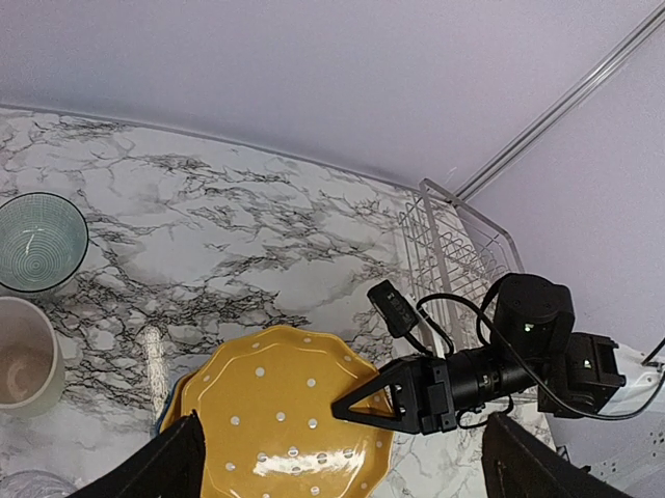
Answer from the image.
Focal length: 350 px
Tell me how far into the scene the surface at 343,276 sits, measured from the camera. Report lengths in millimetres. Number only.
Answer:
535
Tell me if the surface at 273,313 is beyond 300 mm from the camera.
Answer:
yes
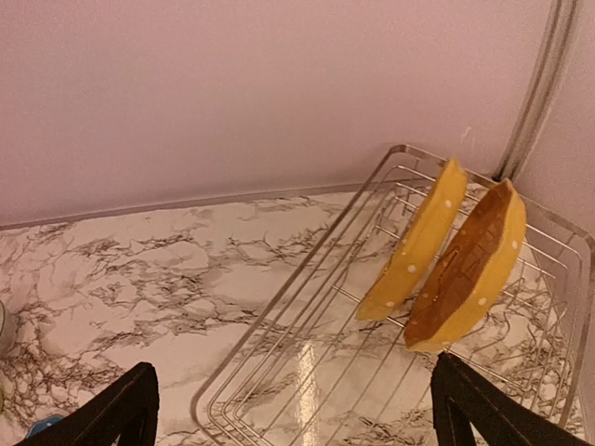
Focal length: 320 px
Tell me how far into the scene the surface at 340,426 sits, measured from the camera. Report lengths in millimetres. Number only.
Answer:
301
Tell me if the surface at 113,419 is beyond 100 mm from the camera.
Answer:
no
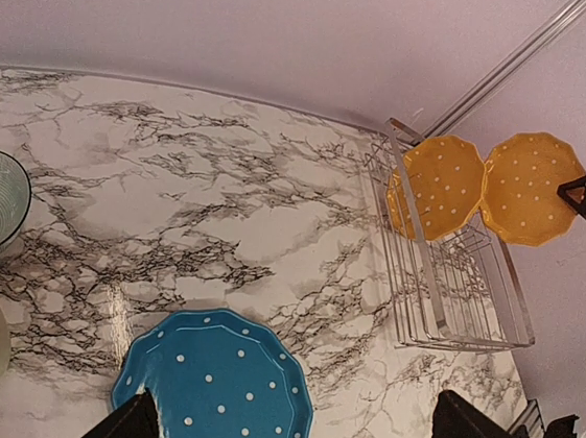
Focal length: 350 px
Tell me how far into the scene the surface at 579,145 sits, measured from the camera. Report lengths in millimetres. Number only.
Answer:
578
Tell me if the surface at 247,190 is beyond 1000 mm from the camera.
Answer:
no
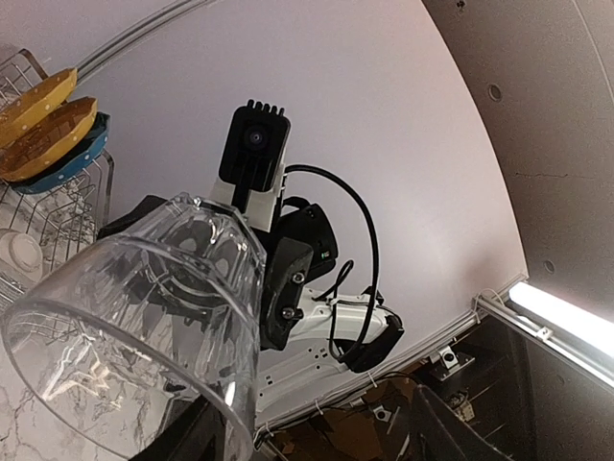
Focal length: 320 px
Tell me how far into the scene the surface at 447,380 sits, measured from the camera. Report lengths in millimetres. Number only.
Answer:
720
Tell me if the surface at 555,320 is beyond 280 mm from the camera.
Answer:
yes
